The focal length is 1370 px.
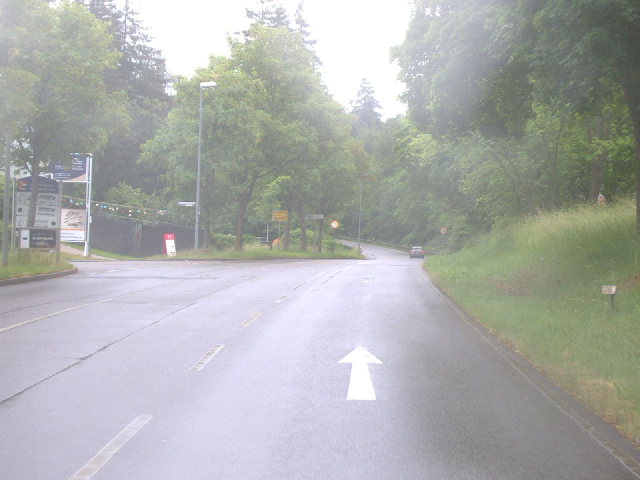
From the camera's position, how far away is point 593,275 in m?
30.3

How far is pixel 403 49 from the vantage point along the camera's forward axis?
33700 millimetres

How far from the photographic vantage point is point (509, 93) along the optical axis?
34996mm

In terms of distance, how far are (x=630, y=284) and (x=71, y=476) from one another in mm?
18317

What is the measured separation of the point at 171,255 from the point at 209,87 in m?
10.1

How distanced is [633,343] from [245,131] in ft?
182

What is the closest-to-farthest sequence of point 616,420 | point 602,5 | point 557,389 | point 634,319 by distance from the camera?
point 616,420 < point 557,389 < point 634,319 < point 602,5

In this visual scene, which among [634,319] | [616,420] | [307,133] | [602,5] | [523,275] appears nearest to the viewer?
[616,420]

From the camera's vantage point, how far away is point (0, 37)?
2999 centimetres

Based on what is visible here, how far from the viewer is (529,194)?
6179 cm

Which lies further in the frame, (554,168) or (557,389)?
(554,168)

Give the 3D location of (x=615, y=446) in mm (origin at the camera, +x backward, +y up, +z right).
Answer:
(-9531, -1430, 2057)

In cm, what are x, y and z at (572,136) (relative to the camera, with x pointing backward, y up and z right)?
(-5483, 411, 1011)

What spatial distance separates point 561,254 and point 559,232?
2.02m

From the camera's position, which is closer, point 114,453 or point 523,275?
point 114,453

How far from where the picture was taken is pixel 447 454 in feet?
29.6

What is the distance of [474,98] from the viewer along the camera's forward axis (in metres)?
34.9

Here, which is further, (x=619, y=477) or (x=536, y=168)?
(x=536, y=168)

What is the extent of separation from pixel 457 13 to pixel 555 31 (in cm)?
1112

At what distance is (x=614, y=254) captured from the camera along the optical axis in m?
32.7

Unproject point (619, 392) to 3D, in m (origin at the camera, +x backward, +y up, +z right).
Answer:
(-12.44, -1.37, 2.72)

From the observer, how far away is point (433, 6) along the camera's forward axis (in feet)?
101

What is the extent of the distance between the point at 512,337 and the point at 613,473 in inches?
387
